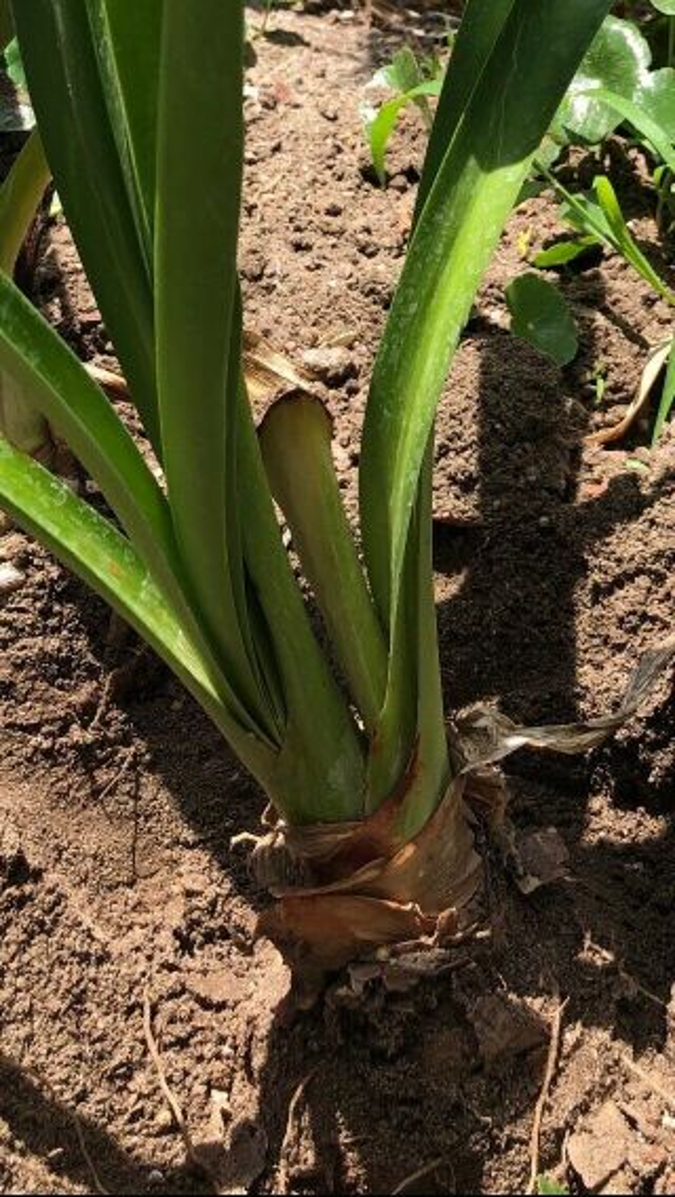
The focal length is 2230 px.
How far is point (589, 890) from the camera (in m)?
0.999
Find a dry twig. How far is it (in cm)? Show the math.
Location: (169, 1092)
Endpoints: (144, 991), (209, 1179)
Size in pixels = √((209 - 144)² + (1179 - 991)²) = 199 px
True size ≈ 8.4 cm
Distance = focal length · true size / size in pixels = 2230 · 8.4 / 199 = 94.1 cm
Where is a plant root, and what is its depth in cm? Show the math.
Location: (545, 1094)
Endpoints: (528, 1191), (566, 997)
Size in pixels = √((566 - 528)² + (1191 - 997)²) = 198 px
True size ≈ 8.2 cm
Distance = focal length · true size / size in pixels = 2230 · 8.2 / 198 = 92.4 cm
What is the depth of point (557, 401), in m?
1.171
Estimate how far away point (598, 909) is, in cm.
99.2
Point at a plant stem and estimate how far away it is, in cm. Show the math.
Location: (323, 542)
Endpoints: (285, 399), (374, 728)
Size in pixels = √((374 - 285)² + (728 - 399)²) = 341 px
True size ≈ 13.5 cm
Distance = focal length · true size / size in pixels = 2230 · 13.5 / 341 = 88.3 cm
